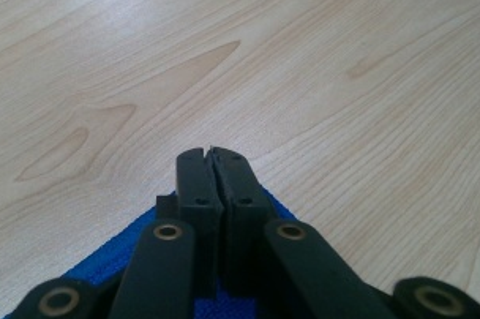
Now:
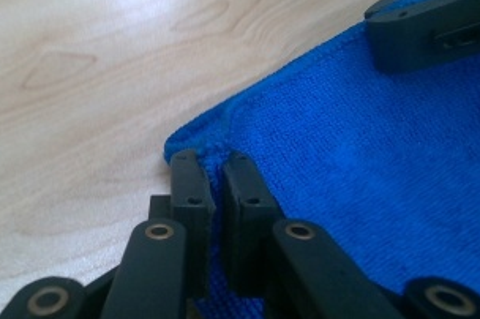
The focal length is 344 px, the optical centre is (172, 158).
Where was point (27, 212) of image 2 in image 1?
out of view
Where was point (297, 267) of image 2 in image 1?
on the gripper
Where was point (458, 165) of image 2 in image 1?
out of view
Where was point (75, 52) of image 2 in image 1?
out of view
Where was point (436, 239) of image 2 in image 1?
out of view
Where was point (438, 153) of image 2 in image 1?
hidden
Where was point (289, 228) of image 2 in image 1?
on the gripper
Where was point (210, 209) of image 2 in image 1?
on the gripper
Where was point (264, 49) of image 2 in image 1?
[122, 191]
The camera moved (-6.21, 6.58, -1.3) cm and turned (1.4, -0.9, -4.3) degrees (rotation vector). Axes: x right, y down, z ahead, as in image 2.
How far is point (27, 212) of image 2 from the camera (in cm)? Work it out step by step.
Same point in image 1: out of view, so can't triangulate
Depth ≈ 11.0 cm
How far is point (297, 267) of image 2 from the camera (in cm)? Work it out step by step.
Same point in image 1: it moves with the camera, so can't triangulate
Depth ≈ 5.8 cm
